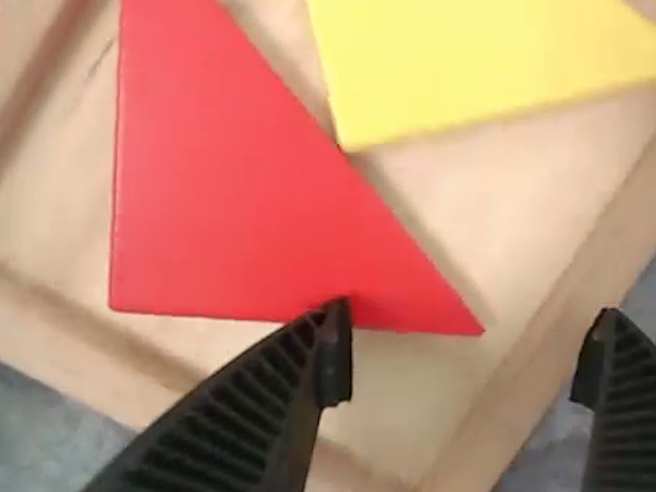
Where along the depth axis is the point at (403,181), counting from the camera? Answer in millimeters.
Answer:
126
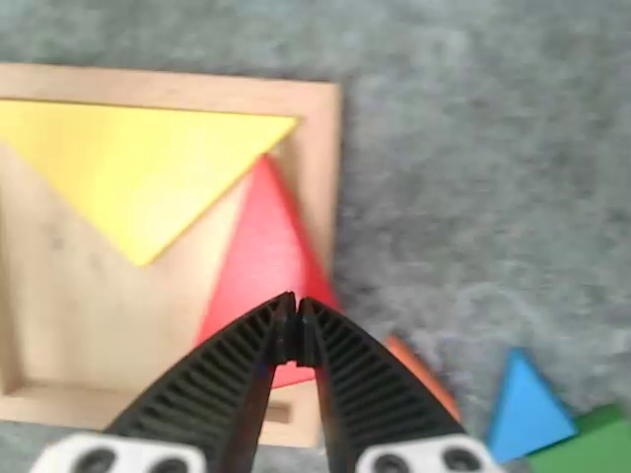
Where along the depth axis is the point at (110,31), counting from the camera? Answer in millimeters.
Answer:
131
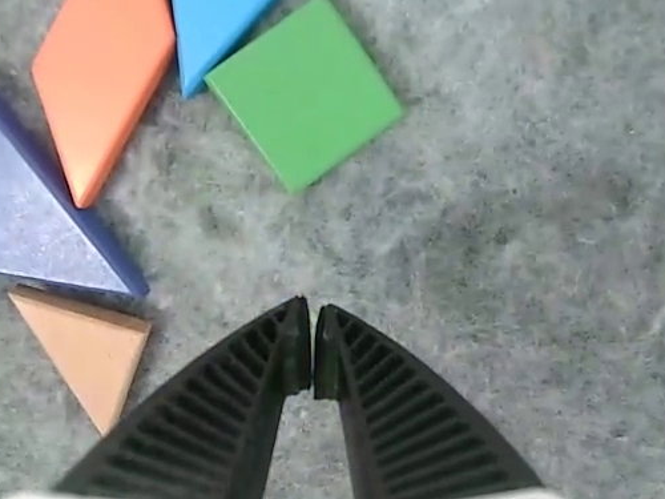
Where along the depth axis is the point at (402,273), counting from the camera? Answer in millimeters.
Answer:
165
